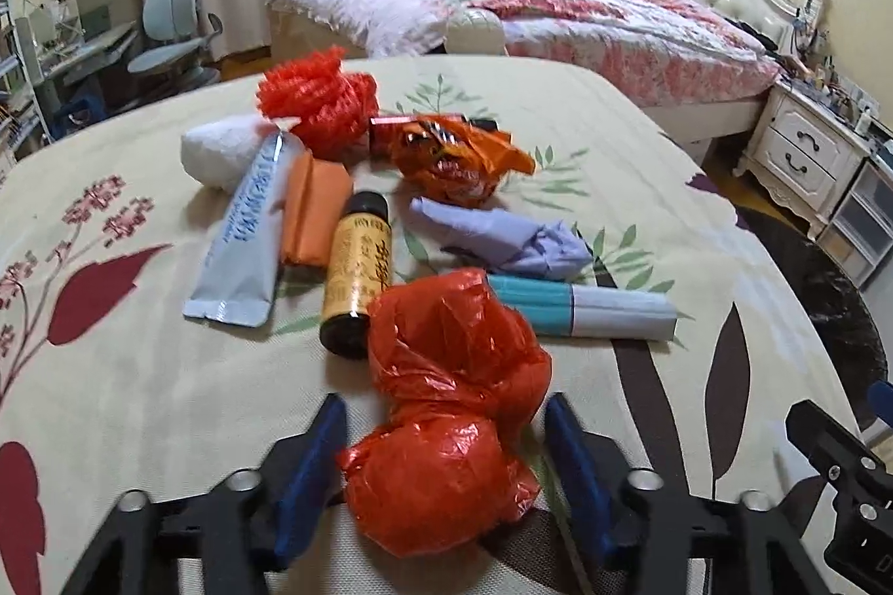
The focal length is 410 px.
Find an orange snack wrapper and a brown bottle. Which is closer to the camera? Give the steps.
Orange snack wrapper: at (453, 154), depth ≈ 15.8 cm
Brown bottle: at (358, 272), depth ≈ 13.2 cm
Comparison: 13.2 < 15.8
Closer to the camera: brown bottle
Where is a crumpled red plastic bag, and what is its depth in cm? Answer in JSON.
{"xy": [446, 449], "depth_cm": 8.5}
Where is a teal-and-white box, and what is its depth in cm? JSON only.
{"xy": [584, 308], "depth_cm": 14.1}
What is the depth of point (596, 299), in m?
0.143
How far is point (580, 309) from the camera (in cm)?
14.1
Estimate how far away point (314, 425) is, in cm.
9.8
